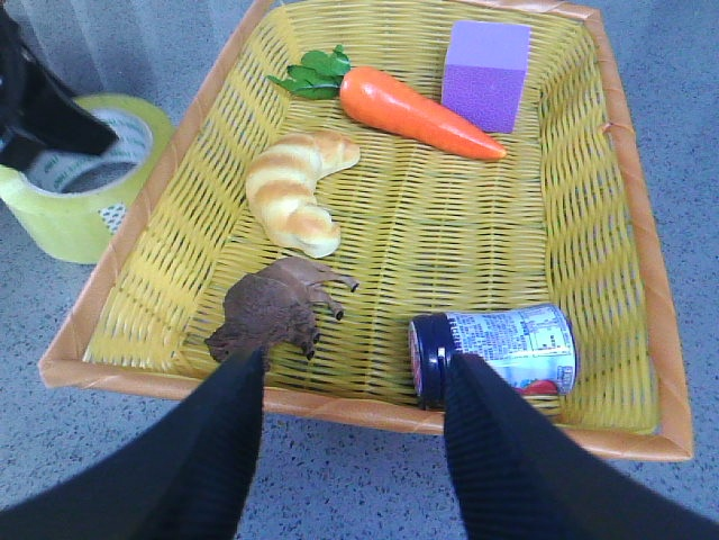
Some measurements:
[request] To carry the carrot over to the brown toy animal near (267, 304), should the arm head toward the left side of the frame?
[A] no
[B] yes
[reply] [B] yes
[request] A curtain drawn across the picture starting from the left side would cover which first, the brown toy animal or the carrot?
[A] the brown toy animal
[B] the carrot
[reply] [A] the brown toy animal
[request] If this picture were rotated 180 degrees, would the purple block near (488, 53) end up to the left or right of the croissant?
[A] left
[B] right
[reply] [A] left
